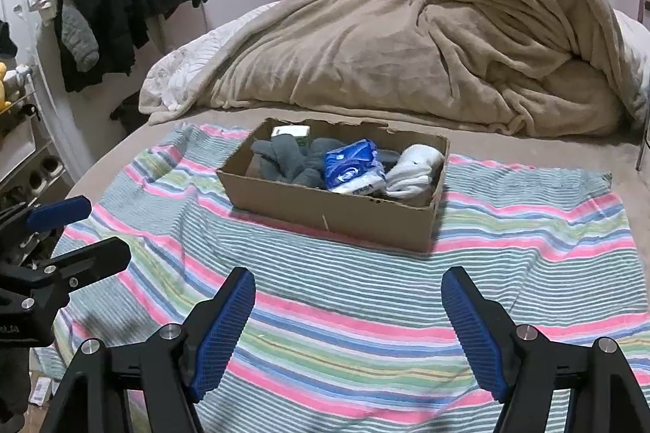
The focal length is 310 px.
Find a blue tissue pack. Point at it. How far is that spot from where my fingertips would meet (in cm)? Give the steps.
Where the fingertips would meet: pixel (350, 272), depth ≈ 12.9 cm
Blue tissue pack: pixel (354, 169), depth ≈ 30.8 cm
Forward = object depth − fingertip depth = 30.8 − 12.9 = 17.9 cm
Right of the fingertips ≈ 0.5 cm
Down from the fingertips ≈ -5.6 cm
Distance = √(forward² + right² + down²) = √(17.9² + 0.5² + (-5.6)²) = 18.8 cm
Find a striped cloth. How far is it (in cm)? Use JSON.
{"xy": [348, 397], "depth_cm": 20.9}
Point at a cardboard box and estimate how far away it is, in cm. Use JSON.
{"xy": [403, 224], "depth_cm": 28.0}
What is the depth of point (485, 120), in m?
0.522
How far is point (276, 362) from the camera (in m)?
0.247
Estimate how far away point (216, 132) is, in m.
0.537
